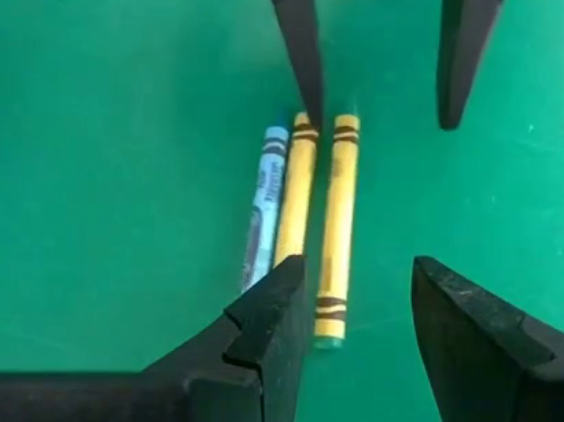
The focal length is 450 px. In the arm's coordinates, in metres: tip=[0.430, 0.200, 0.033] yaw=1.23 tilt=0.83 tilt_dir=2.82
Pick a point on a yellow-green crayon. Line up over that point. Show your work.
Yellow-green crayon: at (346, 137)
Spot straight below the gripper: (363, 312)
Offset right in the image: about -0.005 m
Offset up in the image: about 0.058 m
Image right, in the arm's axes = (cos(yaw), sin(yaw)) = (cos(1.23), sin(1.23)) = (0.334, 0.942)
Image up, in the arm's axes = (-sin(yaw), cos(yaw)) = (-0.942, 0.334)
Move = offset right * image right + offset up * image up = -0.005 * (0.334, 0.942) + 0.058 * (-0.942, 0.334) = (-0.056, 0.015) m
New position = tip + move = (0.430, 0.200) + (-0.056, 0.015) = (0.374, 0.215) m
Length of the move = sqrt((-0.056)^2 + 0.015^2) = 0.058 m
Lined up to begin with (within 0.02 m)? 0.058 >= 0.02, so no
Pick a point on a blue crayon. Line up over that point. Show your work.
Blue crayon: at (272, 160)
Spot straight below the gripper: (363, 312)
Offset right in the image: about -0.030 m
Offset up in the image: about 0.048 m
Image right, in the arm's axes = (cos(yaw), sin(yaw)) = (cos(1.23), sin(1.23)) = (0.334, 0.942)
Image up, in the arm's axes = (-sin(yaw), cos(yaw)) = (-0.942, 0.334)
Move = offset right * image right + offset up * image up = -0.030 * (0.334, 0.942) + 0.048 * (-0.942, 0.334) = (-0.055, -0.012) m
New position = tip + move = (0.430, 0.200) + (-0.055, -0.012) = (0.375, 0.188) m
Length of the move = sqrt((-0.055)^2 + (-0.012)^2) = 0.056 m
Lined up to begin with (within 0.02 m)? 0.056 >= 0.02, so no
